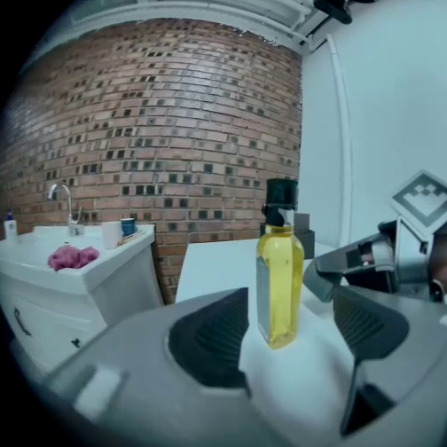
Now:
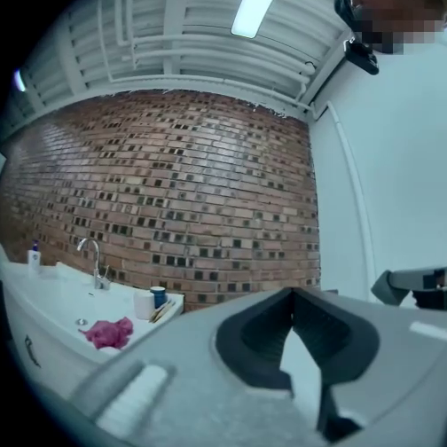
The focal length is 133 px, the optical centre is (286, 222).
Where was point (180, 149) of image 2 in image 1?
[152, 76]
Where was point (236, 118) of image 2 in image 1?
[218, 42]
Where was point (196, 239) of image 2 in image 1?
[165, 164]
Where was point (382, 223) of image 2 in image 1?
[365, 154]
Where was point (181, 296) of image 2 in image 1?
[151, 226]
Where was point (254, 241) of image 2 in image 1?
[227, 167]
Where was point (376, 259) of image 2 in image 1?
[354, 191]
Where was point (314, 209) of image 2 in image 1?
[296, 141]
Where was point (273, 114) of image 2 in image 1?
[262, 41]
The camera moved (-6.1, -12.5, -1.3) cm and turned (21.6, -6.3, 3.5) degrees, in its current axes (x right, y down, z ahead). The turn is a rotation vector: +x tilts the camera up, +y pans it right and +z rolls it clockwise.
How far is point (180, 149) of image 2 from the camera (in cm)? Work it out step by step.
Match in image 1: (152, 76)
Lens distortion: too large to triangulate
Depth ≈ 66.1 cm
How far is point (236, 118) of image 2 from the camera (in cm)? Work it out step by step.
Match in image 1: (218, 42)
Lens distortion: too large to triangulate
Depth ≈ 89.6 cm
